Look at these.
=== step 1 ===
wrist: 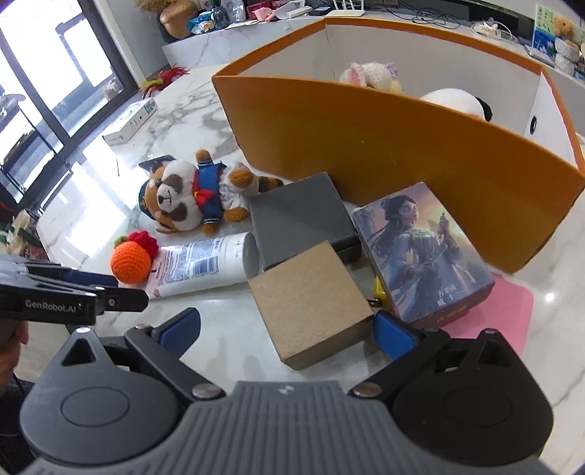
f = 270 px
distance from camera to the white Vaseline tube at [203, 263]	196 millimetres.
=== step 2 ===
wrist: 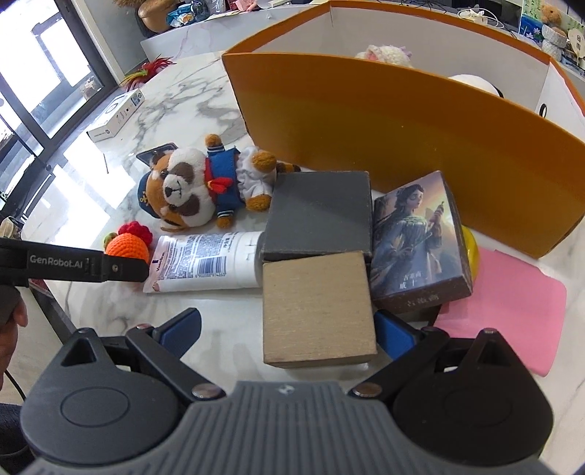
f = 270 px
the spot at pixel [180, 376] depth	60 millimetres.
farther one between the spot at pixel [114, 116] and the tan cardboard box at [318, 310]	The spot at pixel [114, 116].
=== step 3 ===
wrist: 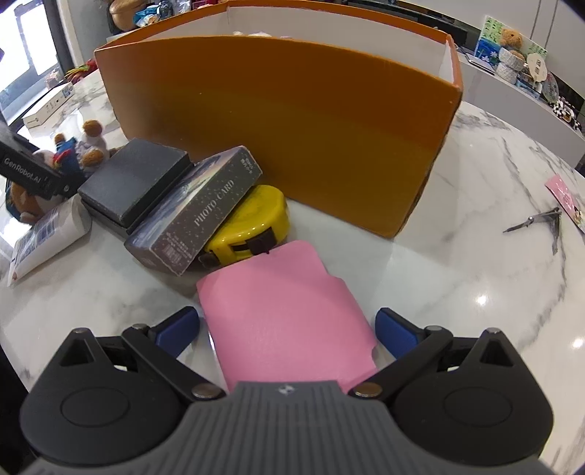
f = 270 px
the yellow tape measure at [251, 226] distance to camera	142 millimetres.
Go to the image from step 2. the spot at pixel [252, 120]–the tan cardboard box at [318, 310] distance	171 millimetres.
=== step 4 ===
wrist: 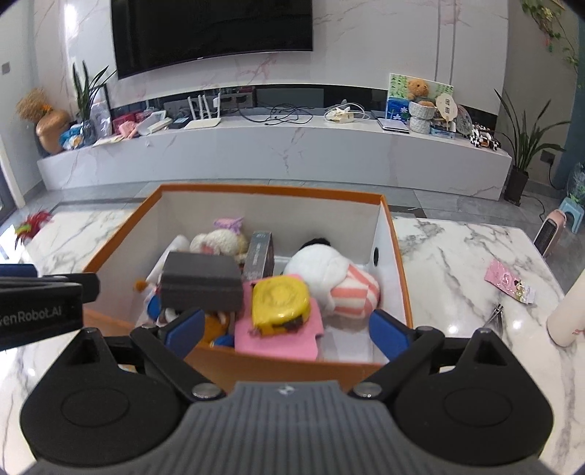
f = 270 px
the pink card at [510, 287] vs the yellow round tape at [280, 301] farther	The pink card.
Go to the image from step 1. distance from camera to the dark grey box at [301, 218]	184 millimetres.
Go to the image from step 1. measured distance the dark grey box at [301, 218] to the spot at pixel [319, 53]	217 millimetres.
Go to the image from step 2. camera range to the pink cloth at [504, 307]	130 millimetres.
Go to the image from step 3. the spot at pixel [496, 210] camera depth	204 millimetres.
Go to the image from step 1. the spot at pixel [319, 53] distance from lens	253 millimetres.
